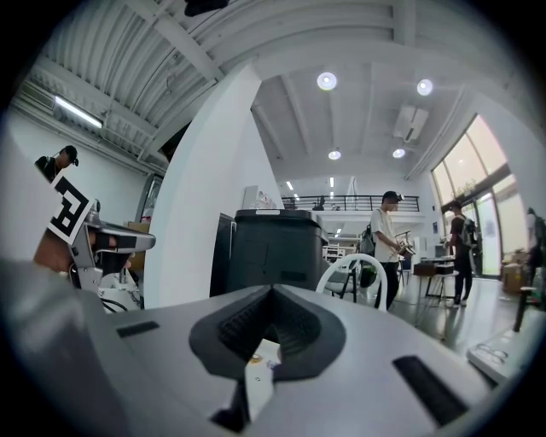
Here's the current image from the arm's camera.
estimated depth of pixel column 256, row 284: 0.62 m
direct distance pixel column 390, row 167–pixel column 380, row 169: 0.49 m
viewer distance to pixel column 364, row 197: 5.03 m
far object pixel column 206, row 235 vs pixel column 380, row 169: Pixel column 380, row 169
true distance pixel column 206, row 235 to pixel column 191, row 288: 0.23 m
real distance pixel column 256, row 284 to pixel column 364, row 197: 6.19 m
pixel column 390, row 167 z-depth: 4.43 m
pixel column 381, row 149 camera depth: 4.24 m
